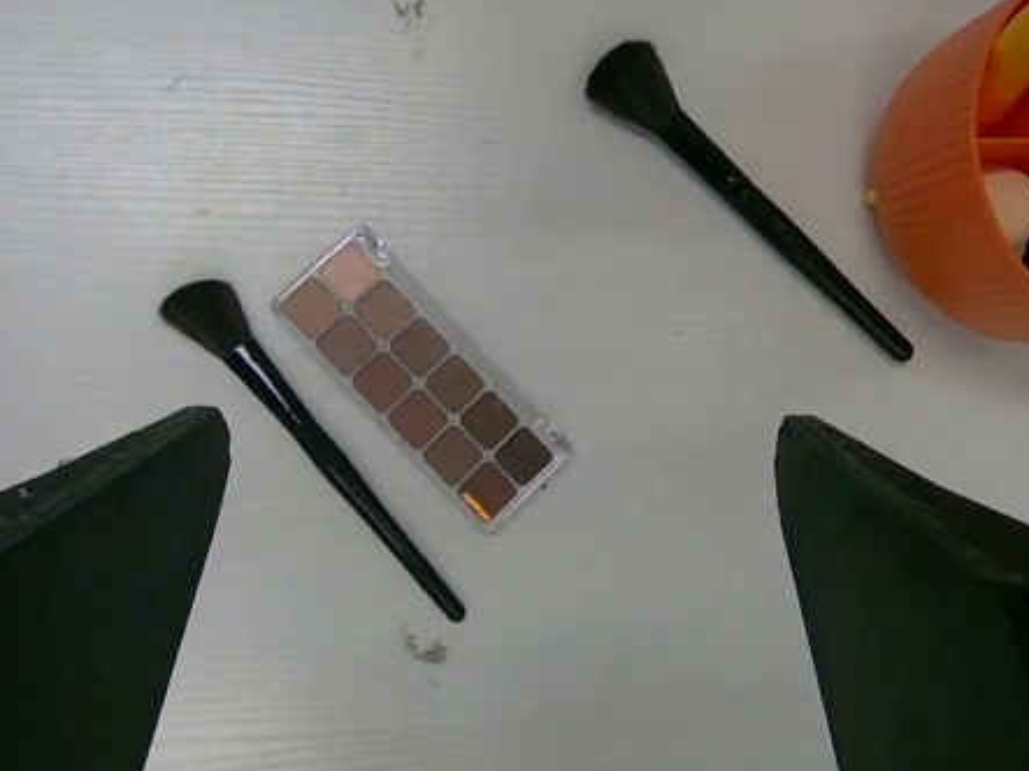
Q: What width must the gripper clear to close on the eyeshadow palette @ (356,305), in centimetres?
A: 4.9 cm
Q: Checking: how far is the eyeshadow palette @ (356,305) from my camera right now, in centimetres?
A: 37.5 cm
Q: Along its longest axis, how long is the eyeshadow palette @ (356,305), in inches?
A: 5.1 in
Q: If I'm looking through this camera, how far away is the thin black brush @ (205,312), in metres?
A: 0.358 m
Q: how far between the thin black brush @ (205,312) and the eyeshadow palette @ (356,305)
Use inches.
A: 2.3 in
